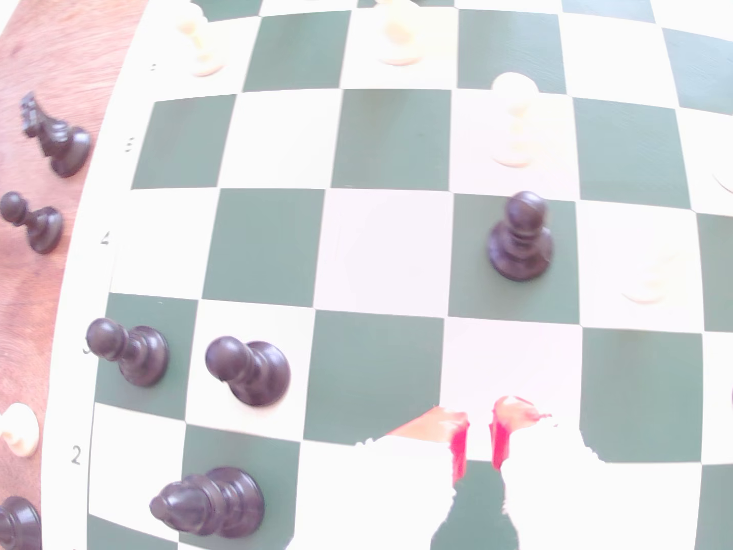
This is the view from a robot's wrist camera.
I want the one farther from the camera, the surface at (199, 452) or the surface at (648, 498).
Farther: the surface at (199, 452)
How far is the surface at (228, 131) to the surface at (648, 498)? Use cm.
roughly 17.4 cm
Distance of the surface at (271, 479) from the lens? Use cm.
16.5 cm, roughly.
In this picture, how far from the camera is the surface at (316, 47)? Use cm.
Looks like 20.9 cm.
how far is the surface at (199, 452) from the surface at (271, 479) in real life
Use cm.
~2.4 cm
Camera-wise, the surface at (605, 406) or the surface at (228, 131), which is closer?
The nearer one is the surface at (605, 406).
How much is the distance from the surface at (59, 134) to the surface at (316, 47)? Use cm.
About 10.2 cm apart.
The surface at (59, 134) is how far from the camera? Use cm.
It's roughly 19.8 cm from the lens.
